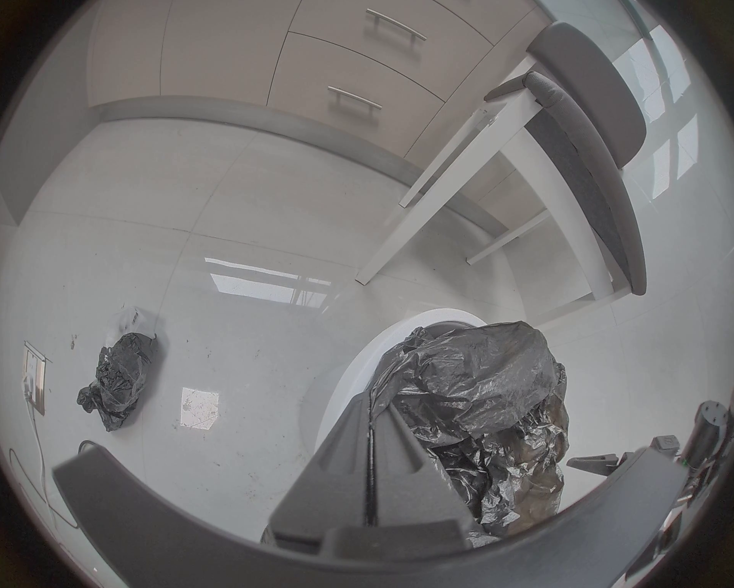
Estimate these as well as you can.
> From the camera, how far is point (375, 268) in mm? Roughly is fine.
387 millimetres
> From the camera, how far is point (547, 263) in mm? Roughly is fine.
738 millimetres
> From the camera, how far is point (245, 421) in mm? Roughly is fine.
240 millimetres
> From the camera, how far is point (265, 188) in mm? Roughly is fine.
415 millimetres
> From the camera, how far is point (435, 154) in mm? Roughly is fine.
552 millimetres
